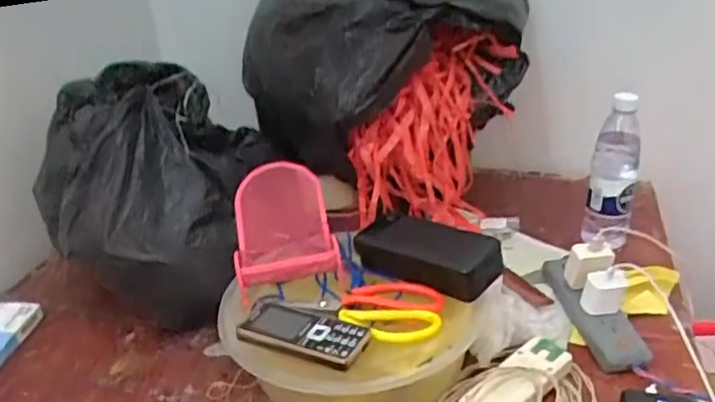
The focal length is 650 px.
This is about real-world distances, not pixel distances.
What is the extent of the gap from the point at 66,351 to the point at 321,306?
34.3 centimetres

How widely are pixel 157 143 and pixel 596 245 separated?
54.0 cm

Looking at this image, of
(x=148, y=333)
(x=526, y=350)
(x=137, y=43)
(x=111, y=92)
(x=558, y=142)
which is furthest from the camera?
(x=137, y=43)

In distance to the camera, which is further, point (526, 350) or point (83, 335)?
point (83, 335)

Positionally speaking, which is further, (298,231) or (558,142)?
(558,142)

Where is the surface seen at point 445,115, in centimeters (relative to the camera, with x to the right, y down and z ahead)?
(12.3, -11.9, 89.8)

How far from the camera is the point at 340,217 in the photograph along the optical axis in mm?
931

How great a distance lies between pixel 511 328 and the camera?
710 millimetres

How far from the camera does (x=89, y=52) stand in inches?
51.67

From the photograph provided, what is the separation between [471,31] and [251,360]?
18.80 inches

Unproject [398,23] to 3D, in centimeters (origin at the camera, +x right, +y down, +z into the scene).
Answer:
(4.8, -20.5, 74.5)

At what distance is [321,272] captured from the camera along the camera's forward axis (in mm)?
727

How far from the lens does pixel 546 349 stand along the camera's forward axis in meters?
0.691

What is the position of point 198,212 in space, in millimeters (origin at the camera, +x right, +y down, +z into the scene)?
(-193, 13, 783)

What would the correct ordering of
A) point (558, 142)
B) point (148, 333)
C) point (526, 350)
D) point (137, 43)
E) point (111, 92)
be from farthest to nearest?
point (137, 43), point (558, 142), point (111, 92), point (148, 333), point (526, 350)

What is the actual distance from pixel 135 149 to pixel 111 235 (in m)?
0.110

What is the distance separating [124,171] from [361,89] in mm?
309

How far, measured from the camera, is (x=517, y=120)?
0.968 meters

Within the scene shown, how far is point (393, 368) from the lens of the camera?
0.599 meters

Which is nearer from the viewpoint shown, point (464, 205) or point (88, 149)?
point (88, 149)

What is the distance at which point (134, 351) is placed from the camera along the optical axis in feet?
2.494

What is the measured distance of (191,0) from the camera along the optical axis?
1.032m

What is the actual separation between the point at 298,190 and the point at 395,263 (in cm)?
15.0
